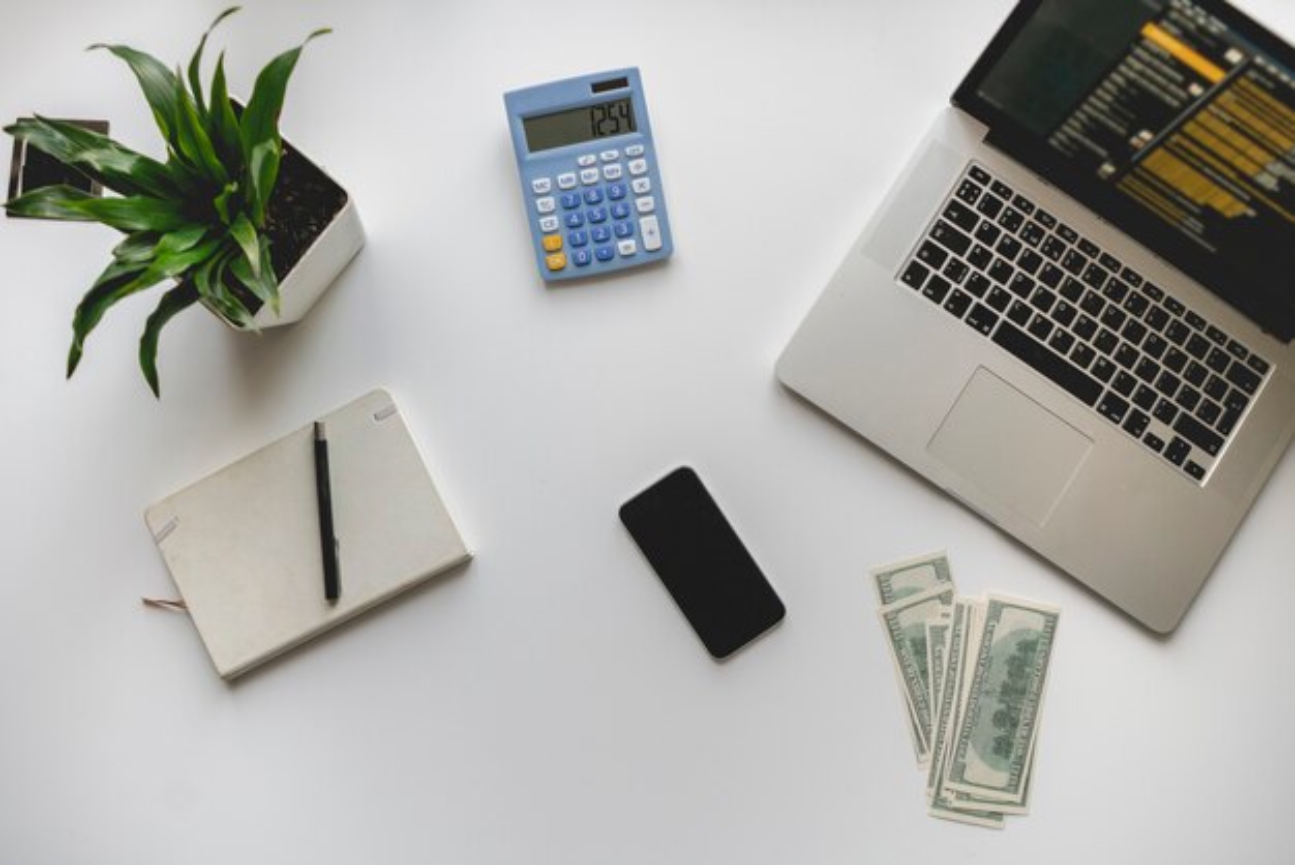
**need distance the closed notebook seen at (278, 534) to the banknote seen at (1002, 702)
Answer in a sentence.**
The real-world distance between the closed notebook seen at (278, 534) and the banknote seen at (1002, 702) is approximately 53.7 cm.

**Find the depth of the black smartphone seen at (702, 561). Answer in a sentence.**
Judging by eye, the black smartphone seen at (702, 561) is 101.5 cm from the camera.

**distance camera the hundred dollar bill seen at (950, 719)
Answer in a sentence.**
The distance between the camera and the hundred dollar bill seen at (950, 719) comes out to 101.6 cm.

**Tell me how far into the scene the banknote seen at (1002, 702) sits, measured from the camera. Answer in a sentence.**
The estimated depth of the banknote seen at (1002, 702) from the camera is 101.9 cm.

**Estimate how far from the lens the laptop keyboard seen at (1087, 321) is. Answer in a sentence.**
The distance between the camera and the laptop keyboard seen at (1087, 321) comes out to 100.7 cm.

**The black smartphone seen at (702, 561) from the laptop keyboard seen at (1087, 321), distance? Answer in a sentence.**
A string stretched from the black smartphone seen at (702, 561) to the laptop keyboard seen at (1087, 321) would measure 32.5 cm.

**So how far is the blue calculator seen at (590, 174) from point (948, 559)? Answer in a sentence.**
Going straight from the blue calculator seen at (590, 174) to point (948, 559) covers 38.1 cm.

